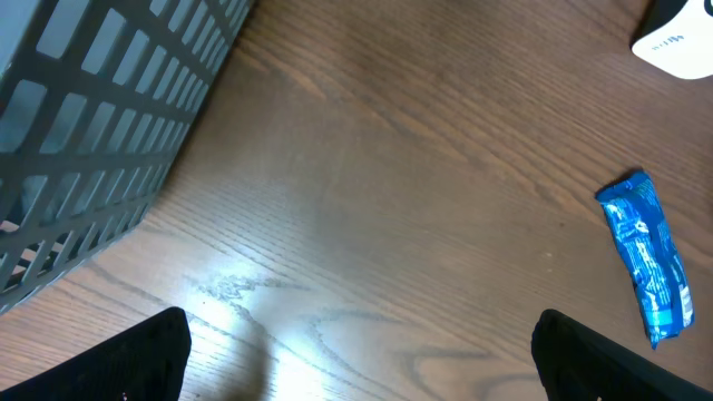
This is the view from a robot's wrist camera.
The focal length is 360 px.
<question>Would point (x=422, y=335) be more than 300 mm from the camera in this shot? Reply YES or NO.</question>
<answer>YES</answer>
<question>Would point (x=75, y=68) be more than 200 mm from the camera in this shot? Reply YES or NO.</question>
<answer>NO</answer>
<question>Would point (x=51, y=88) be more than 60 mm from the camera in this shot? Reply YES or NO.</question>
<answer>YES</answer>
<question>Would point (x=599, y=233) be more than 500 mm from the camera in this shot? Reply YES or NO.</question>
<answer>NO</answer>
<question>Would point (x=458, y=328) be more than 700 mm from the camera in this shot? Reply YES or NO.</question>
<answer>NO</answer>
<question>Would point (x=568, y=167) be more than 930 mm from the camera in this shot? Reply YES or NO.</question>
<answer>NO</answer>
